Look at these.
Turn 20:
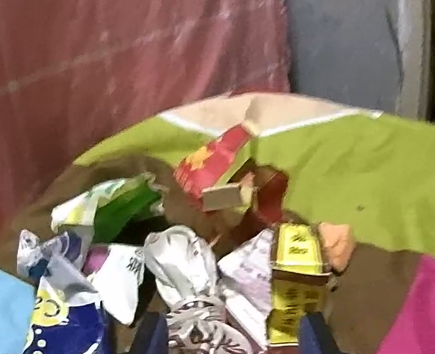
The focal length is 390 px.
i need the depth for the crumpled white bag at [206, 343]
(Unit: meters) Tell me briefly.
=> That's 0.139 meters.
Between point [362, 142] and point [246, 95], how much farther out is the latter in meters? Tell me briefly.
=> 0.052 meters.
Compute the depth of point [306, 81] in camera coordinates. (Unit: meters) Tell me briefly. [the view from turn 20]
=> Maybe 0.761 meters.
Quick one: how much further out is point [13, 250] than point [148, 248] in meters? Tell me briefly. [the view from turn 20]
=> Approximately 0.064 meters.
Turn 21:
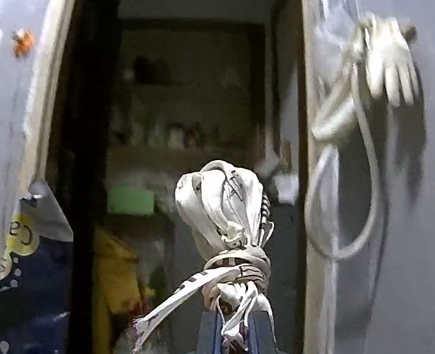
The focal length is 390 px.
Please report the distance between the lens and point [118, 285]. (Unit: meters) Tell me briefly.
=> Close to 1.729 meters.
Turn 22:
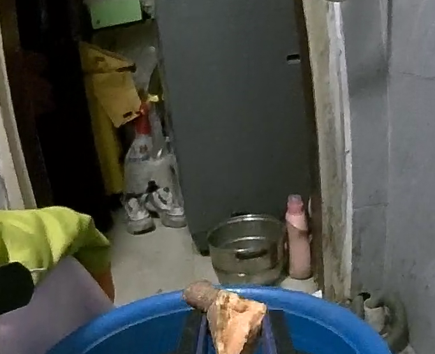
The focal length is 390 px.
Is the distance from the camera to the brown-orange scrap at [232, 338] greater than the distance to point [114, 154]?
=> No.
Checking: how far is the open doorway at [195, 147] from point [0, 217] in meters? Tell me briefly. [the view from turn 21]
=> roughly 1.470 meters
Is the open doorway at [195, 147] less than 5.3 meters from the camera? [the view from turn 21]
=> Yes.
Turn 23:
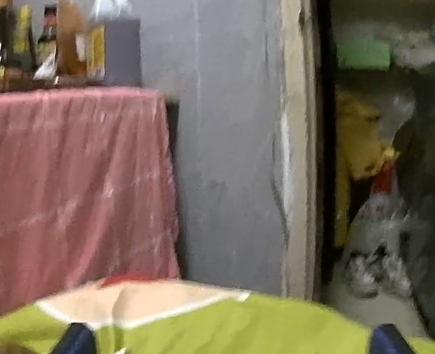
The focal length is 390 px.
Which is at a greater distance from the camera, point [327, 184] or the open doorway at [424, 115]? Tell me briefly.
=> Point [327, 184], it's more distant.
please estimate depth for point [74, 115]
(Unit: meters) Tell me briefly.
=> It's roughly 0.482 meters from the lens.
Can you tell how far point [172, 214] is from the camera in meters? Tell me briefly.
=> Approximately 0.722 meters.
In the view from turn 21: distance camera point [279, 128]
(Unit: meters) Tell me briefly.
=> I'd estimate 2.050 meters.
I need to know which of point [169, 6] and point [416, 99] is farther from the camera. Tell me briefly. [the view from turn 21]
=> That's point [169, 6].
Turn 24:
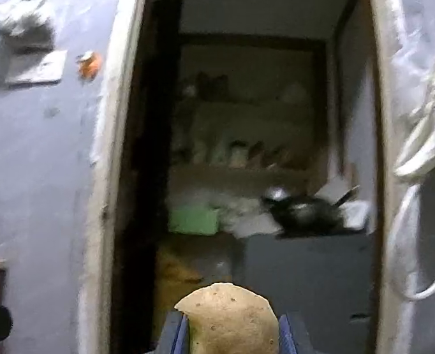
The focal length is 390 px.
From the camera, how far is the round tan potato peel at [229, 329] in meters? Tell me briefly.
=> About 0.110 meters.
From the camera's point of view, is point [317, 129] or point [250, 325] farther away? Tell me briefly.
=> It would be point [317, 129].
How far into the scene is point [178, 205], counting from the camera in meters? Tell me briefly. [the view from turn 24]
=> Maybe 2.115 meters.
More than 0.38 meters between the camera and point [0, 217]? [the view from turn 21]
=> Yes.
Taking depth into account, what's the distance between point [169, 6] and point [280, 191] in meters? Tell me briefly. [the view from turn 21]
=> My estimate is 1.368 meters.
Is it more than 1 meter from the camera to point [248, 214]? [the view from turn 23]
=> No.
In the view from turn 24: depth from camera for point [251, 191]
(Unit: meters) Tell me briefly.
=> Approximately 2.160 meters.
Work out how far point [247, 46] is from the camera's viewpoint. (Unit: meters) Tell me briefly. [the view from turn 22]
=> Roughly 1.095 meters from the viewpoint.
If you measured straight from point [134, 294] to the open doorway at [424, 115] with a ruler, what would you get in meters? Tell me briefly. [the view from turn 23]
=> About 1.189 meters apart.
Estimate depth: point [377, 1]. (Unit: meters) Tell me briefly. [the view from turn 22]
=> Roughly 0.704 meters from the viewpoint.
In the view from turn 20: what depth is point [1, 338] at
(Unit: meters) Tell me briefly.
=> Its depth is about 0.186 meters.
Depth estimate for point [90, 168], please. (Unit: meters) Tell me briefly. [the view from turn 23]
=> Close to 0.508 meters.
